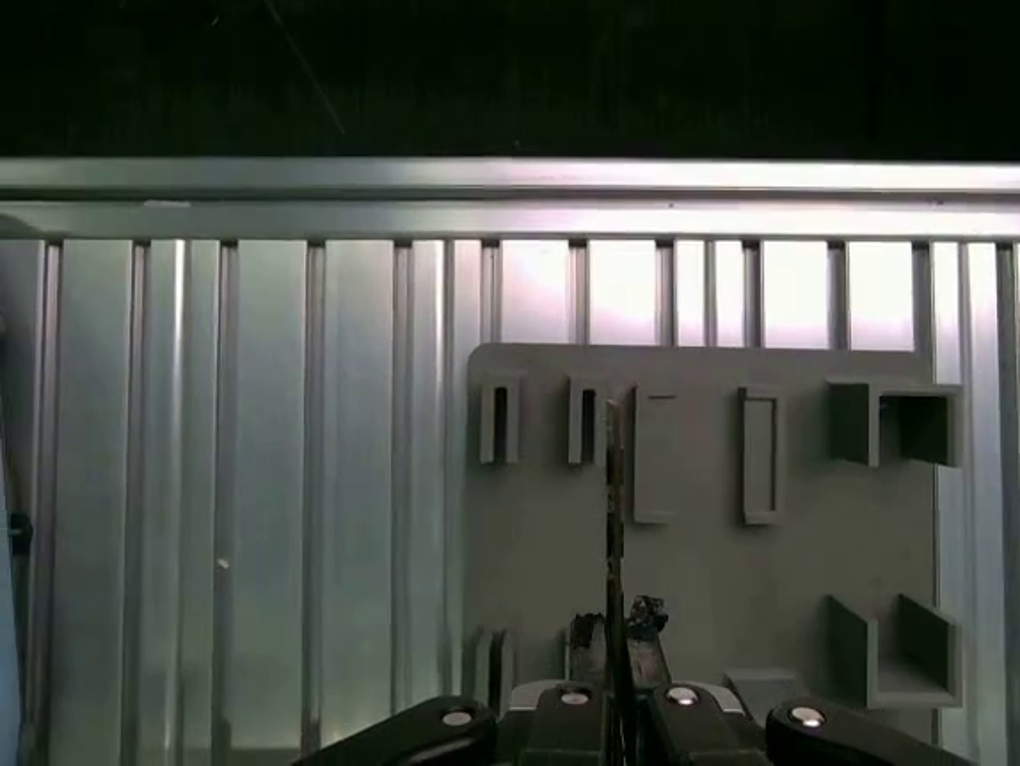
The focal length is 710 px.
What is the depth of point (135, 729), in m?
0.309
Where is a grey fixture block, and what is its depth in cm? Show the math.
Location: (907, 669)
Edges: (829, 653), (959, 649)
Apparent size = sqrt((959 - 829)^2 + (653 - 649)^2) = 130 px
Real size ≈ 5.1 cm
Distance = focal length * real size / apparent size = 710 * 5.1 / 130 = 27.9 cm
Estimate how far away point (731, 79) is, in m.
1.154
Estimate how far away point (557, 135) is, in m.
1.144
